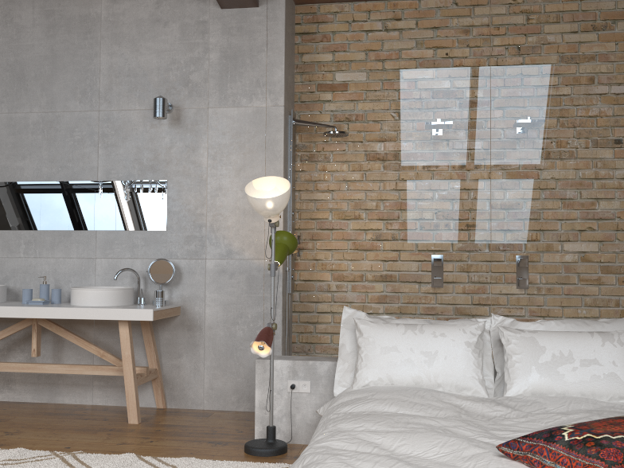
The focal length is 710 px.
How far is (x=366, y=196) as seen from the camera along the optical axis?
4429 mm

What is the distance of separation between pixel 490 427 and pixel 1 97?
4.46m

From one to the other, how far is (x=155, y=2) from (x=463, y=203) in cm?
284

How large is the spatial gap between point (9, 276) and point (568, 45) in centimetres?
433

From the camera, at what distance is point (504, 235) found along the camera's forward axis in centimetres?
429

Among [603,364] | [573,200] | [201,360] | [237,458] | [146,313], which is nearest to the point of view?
[603,364]

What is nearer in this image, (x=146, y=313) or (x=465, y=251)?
(x=465, y=251)

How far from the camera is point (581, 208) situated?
4236mm

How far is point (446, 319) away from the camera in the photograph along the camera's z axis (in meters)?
4.33

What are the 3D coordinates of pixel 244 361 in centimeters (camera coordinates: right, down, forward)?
(-49, 93, 514)

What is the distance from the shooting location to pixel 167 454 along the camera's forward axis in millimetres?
3971

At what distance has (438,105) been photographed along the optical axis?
4387mm

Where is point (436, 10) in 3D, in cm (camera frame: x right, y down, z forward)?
(78, -140, 441)

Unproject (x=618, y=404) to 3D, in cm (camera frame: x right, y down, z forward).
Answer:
(150, 83, 346)

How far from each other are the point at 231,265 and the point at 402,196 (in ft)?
4.85

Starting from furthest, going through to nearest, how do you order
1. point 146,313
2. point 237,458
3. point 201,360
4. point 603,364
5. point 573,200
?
1. point 201,360
2. point 146,313
3. point 573,200
4. point 237,458
5. point 603,364

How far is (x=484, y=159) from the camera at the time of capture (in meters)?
4.33

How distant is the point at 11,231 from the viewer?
5461 mm

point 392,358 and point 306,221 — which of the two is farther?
point 306,221

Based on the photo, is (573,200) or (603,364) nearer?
(603,364)

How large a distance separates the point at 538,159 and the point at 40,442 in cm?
343

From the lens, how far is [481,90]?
4.35 m

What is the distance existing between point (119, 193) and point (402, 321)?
2.48m
